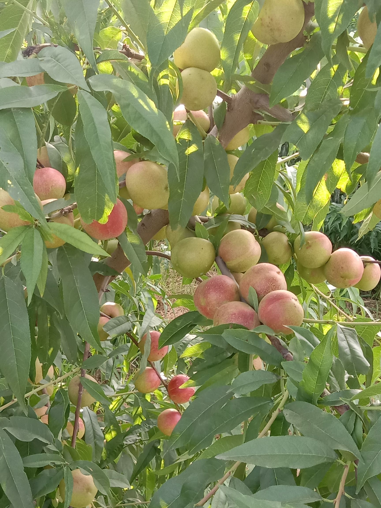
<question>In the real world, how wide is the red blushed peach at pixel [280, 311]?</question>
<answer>59 millimeters</answer>
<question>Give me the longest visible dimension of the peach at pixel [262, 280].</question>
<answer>61 millimeters</answer>
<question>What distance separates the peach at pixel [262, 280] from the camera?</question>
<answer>899 millimeters</answer>
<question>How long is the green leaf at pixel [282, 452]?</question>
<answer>112 millimeters</answer>
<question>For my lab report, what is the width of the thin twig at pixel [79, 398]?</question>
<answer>5 millimeters</answer>
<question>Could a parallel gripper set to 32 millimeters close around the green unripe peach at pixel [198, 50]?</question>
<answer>no</answer>
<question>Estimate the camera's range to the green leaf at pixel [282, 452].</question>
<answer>646 millimeters</answer>
